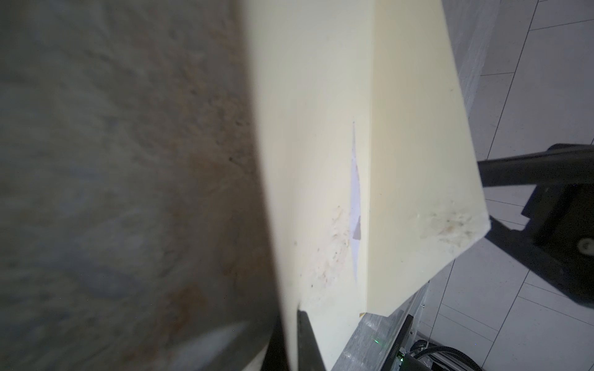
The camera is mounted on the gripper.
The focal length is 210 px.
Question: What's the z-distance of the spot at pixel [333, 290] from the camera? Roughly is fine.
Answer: Estimated at 12cm.

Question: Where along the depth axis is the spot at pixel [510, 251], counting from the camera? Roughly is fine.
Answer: Looks like 10cm.

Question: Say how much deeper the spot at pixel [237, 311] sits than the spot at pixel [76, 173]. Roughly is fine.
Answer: Something like 3cm.

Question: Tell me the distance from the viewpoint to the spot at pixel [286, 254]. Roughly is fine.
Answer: Roughly 8cm from the viewpoint.

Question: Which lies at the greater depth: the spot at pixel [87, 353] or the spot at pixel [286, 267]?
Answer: The spot at pixel [286, 267], I'd say.

